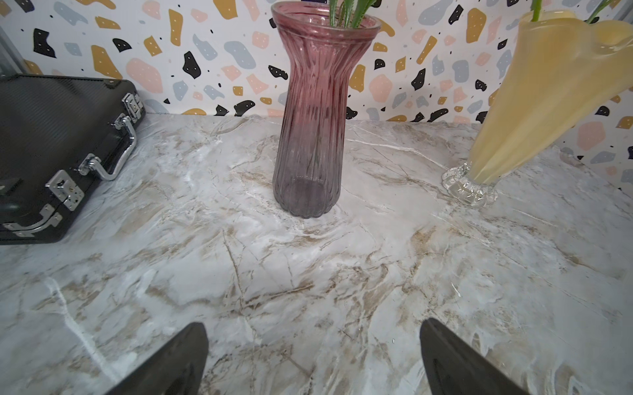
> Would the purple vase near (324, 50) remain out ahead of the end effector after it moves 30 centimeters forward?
Nope.
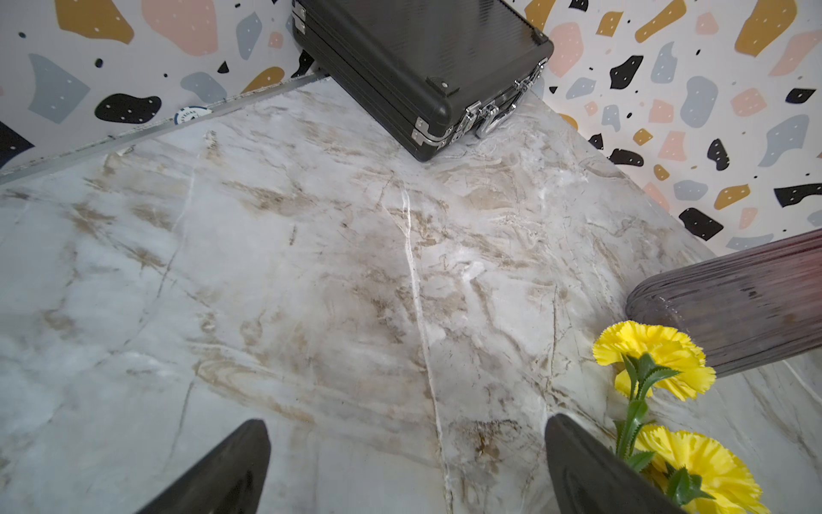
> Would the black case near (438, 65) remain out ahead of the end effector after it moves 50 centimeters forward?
Nope.
